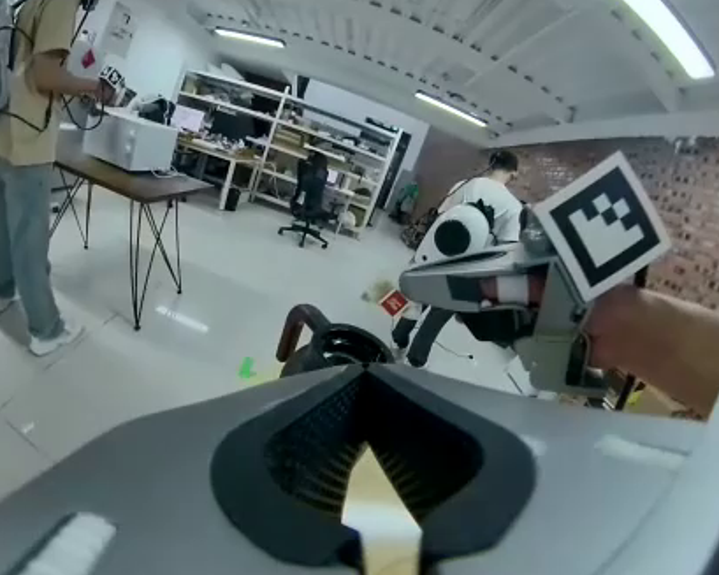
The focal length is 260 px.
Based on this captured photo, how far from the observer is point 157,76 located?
2566mm

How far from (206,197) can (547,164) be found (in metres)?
4.588

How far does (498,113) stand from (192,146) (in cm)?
455.3

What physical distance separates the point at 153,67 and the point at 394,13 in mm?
3363

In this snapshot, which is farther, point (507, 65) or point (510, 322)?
point (507, 65)

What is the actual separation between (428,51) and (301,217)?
2665mm

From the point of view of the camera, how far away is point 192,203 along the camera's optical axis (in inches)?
116.37

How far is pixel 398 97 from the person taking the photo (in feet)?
12.091

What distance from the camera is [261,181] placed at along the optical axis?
13.375ft

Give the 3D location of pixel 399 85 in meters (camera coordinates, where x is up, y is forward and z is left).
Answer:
(3.287, 3.529, -0.644)

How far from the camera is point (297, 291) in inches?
87.54

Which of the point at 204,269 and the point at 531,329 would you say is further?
the point at 204,269

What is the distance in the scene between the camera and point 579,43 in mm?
1210

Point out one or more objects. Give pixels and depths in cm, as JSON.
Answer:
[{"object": "teapot", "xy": [326, 345], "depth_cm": 28.8}]

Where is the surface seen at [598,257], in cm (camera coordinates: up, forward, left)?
(1.4, 13.6, -15.6)

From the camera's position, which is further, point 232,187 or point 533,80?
point 232,187

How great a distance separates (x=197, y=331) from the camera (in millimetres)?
1402

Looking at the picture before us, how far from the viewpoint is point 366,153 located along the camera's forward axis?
382.3 centimetres
